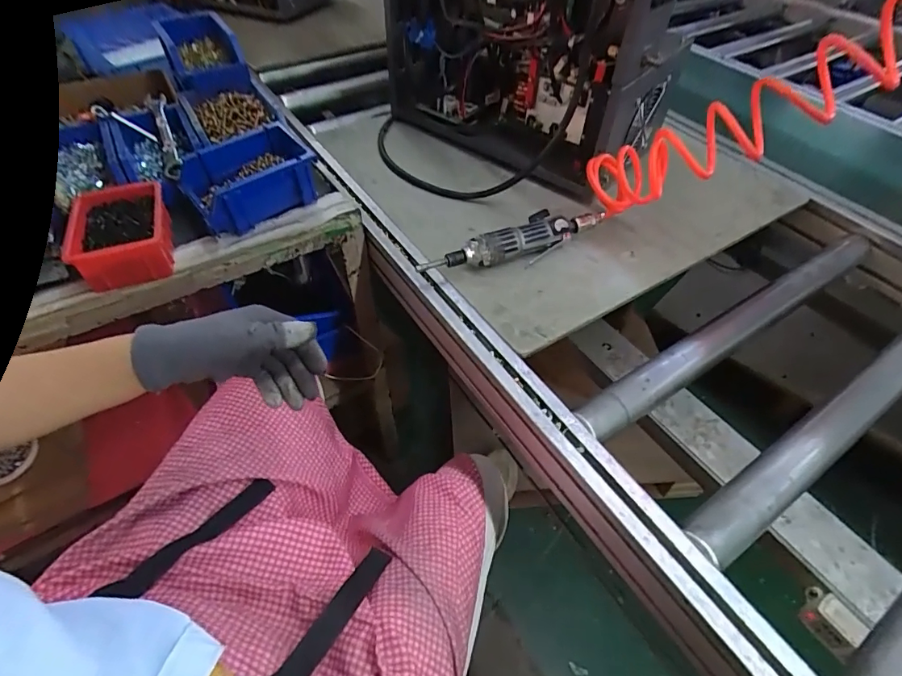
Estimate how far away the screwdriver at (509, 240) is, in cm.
62.3
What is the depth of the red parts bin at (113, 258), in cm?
56.9
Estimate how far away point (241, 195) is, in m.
0.594
